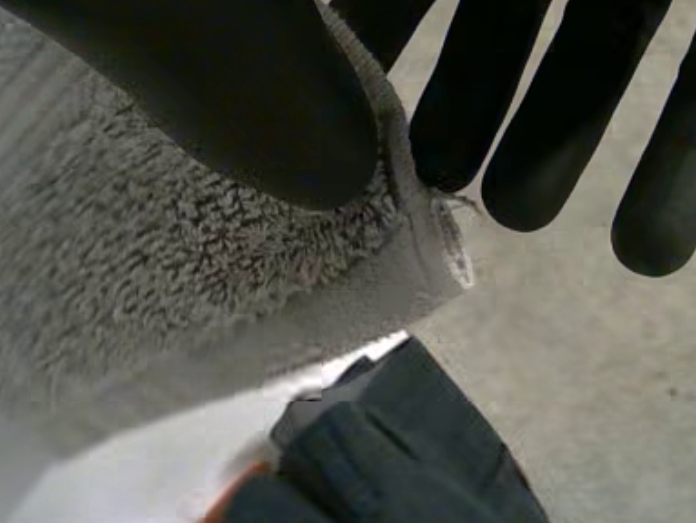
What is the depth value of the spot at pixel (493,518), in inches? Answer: 15.3 in
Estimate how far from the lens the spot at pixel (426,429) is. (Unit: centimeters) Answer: 43.2 cm
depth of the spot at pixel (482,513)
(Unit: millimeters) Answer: 388 mm
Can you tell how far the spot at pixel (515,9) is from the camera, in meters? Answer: 0.129 m
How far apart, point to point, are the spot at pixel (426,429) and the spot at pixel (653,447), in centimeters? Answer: 39.3 cm
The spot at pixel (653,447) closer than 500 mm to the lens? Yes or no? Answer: no
